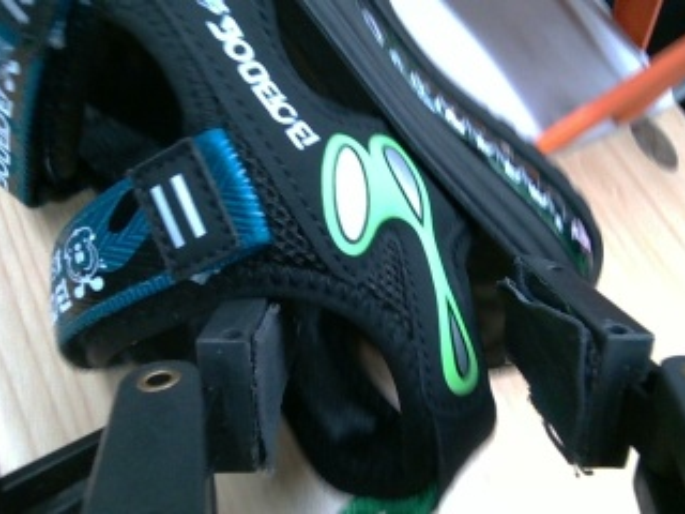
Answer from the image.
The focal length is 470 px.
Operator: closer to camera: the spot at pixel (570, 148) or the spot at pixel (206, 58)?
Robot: the spot at pixel (206, 58)
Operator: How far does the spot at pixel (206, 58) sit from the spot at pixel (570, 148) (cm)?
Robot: about 24.6 cm
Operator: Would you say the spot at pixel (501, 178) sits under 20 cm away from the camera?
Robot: yes
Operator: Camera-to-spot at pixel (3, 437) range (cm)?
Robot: about 10.8 cm
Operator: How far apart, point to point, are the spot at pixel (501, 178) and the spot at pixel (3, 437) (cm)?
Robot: about 12.9 cm
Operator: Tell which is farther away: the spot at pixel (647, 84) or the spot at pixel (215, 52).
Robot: the spot at pixel (647, 84)
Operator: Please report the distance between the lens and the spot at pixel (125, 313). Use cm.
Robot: about 9.3 cm
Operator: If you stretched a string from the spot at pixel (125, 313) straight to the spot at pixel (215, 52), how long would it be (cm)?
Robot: about 5.4 cm
